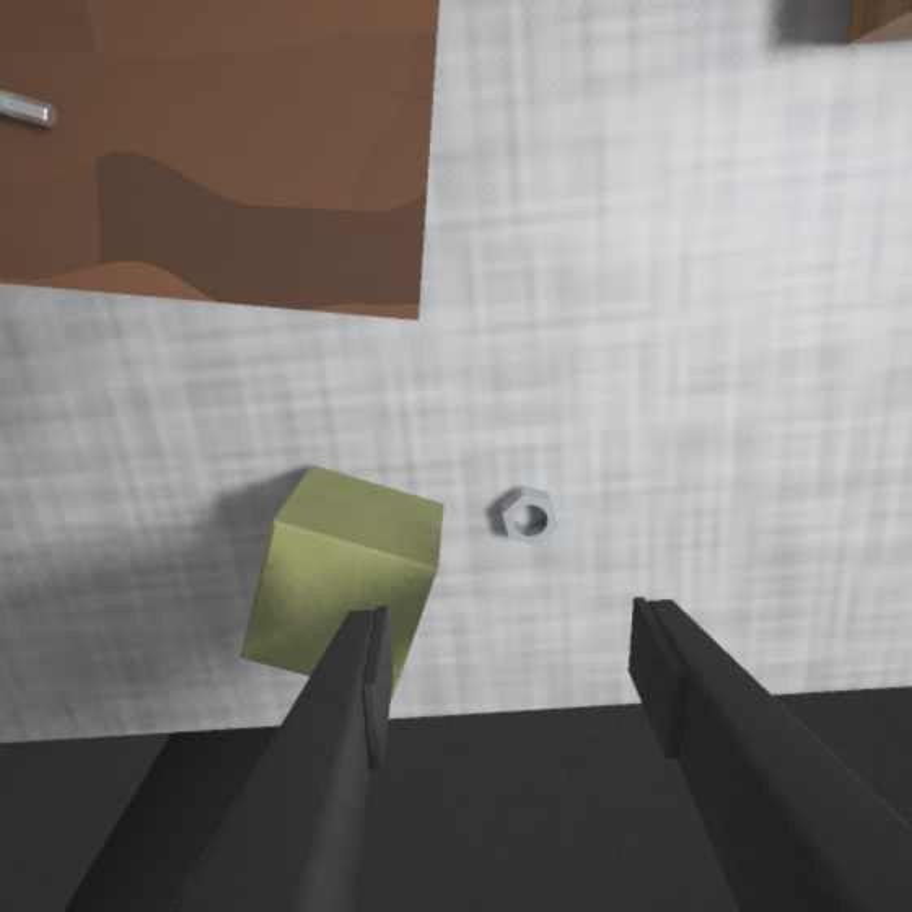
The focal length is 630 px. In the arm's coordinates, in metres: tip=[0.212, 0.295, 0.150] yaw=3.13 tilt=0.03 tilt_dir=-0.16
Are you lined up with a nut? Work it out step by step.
Nut: at (530, 530)
Where the gripper would land: (493, 478)
Offset right in the image: about 0.011 m
Offset up in the image: about -0.018 m
Image right, in the arm's axes = (cos(yaw), sin(yaw)) = (cos(3.13), sin(3.13)) = (-1.000, 0.012)
Image up, in the arm's axes = (-sin(yaw), cos(yaw)) = (-0.012, -1.000)
Move = offset right * image right + offset up * image up = 0.011 * (-1.000, 0.012) + (-0.018) * (-0.012, -1.000) = (-0.011, 0.018) m
New position = tip + move = (0.212, 0.295) + (-0.011, 0.018) = (0.201, 0.313) m
Distance to move = sqrt((-0.011)^2 + 0.018^2) = 0.021 m
Lined up (within 0.02 m)? 0.021 >= 0.02, so no
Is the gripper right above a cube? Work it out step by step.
Cube: at (342, 569)
Where the gripper would land: (493, 478)
Offset right in the image: about -0.042 m
Offset up in the image: about -0.007 m
Image right, in the arm's axes = (cos(yaw), sin(yaw)) = (cos(3.13), sin(3.13)) = (-1.000, 0.012)
Image up, in the arm's axes = (-sin(yaw), cos(yaw)) = (-0.012, -1.000)
Move = offset right * image right + offset up * image up = -0.042 * (-1.000, 0.012) + (-0.007) * (-0.012, -1.000) = (0.042, 0.006) m
New position = tip + move = (0.212, 0.295) + (0.042, 0.006) = (0.254, 0.301) m
Distance to move = sqrt(0.042^2 + 0.006^2) = 0.042 m
Lined up (within 0.02 m)? 0.042 >= 0.02, so no
